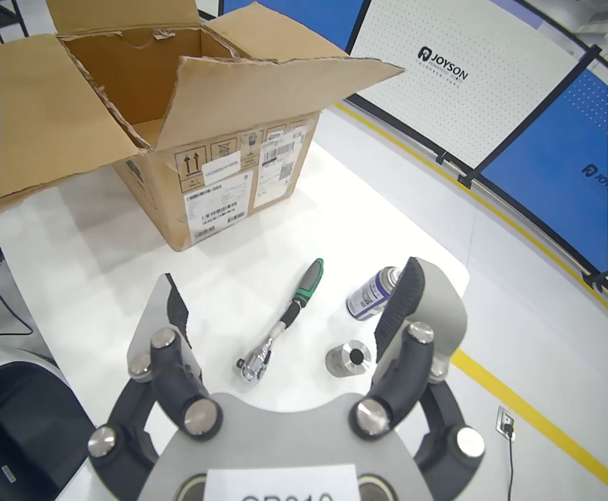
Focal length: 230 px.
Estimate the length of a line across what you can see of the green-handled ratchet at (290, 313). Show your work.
Actual span ≈ 16.2 cm
Edges: (243, 377), (322, 273)
Span in pixels = sqrt((322 - 243)^2 + (377 - 273)^2) = 131 px
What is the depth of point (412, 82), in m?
1.821
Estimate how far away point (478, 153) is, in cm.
186.5
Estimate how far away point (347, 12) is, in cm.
172.8
